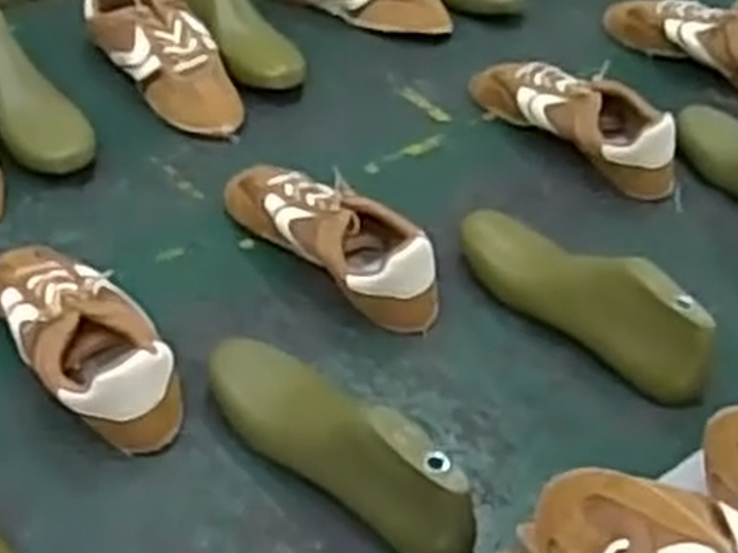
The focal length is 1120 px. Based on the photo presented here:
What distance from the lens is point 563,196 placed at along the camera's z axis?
103.8 centimetres

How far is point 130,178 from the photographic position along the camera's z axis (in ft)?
3.343

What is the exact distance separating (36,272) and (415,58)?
0.527 m

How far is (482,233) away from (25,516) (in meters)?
0.429

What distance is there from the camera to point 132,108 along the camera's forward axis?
43.15 inches

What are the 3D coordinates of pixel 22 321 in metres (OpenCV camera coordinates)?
(-0.255, 0.033, 0.816)

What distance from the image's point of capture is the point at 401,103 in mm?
1128

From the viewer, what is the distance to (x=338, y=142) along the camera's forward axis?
107.4 centimetres

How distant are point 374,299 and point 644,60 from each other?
1.722 ft

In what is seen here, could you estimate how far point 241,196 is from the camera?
38.20 inches

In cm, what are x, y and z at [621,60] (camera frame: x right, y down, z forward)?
(27.7, -23.6, 125.5)

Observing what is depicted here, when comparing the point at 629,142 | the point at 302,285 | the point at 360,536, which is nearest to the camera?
the point at 360,536

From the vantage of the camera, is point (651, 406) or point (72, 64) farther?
point (72, 64)

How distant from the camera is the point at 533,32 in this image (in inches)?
50.62

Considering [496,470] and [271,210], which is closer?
[496,470]

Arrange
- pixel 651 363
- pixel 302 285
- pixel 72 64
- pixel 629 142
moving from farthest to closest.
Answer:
pixel 72 64 > pixel 629 142 > pixel 302 285 > pixel 651 363

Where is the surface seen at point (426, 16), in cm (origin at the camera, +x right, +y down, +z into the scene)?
(6.0, -27.6, 121.8)

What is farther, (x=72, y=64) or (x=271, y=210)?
(x=72, y=64)

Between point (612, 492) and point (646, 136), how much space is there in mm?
525

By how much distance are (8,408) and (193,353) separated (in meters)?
0.150

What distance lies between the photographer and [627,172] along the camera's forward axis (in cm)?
104.0

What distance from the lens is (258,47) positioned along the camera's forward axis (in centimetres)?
112.0

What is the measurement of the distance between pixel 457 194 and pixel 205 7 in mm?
345
